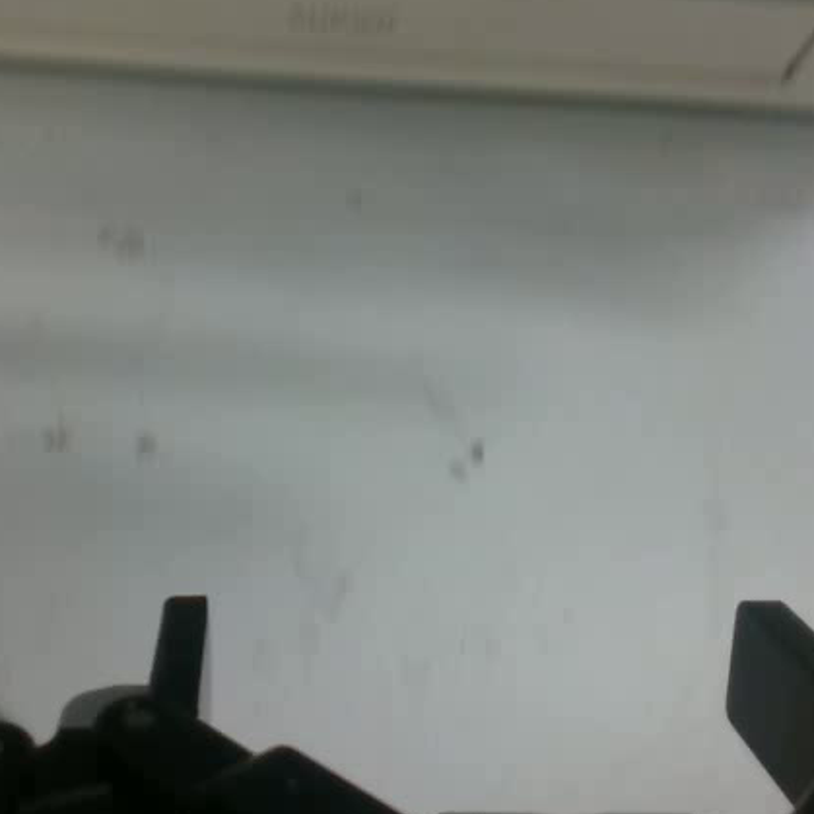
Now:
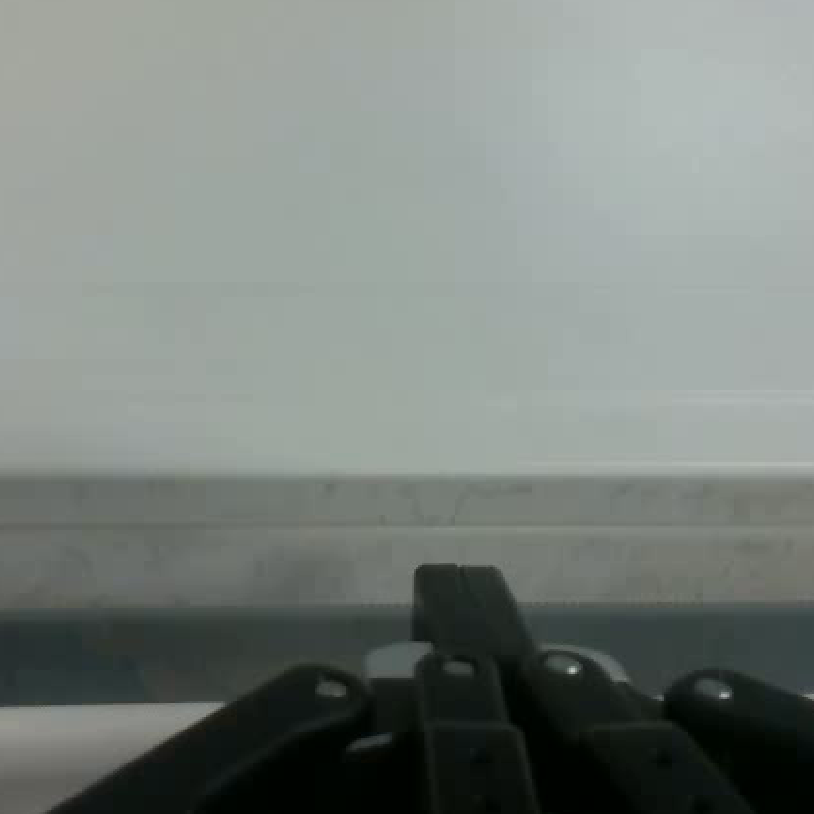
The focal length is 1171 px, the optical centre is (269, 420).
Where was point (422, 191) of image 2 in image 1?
out of view
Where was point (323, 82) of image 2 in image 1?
out of view
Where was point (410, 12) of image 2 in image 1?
out of view
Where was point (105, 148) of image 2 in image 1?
out of view
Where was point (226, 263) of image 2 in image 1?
out of view
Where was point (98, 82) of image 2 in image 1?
out of view
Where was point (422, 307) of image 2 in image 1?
out of view
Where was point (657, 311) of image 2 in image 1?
out of view
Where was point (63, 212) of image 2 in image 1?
out of view
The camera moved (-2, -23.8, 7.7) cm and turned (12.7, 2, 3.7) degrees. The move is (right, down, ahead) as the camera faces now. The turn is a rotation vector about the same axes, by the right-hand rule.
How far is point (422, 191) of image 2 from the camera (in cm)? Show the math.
Match in image 1: out of view, so can't triangulate
Depth ≈ 29.7 cm
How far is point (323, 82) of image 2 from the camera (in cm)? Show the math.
Match in image 1: out of view, so can't triangulate
Depth ≈ 32.2 cm
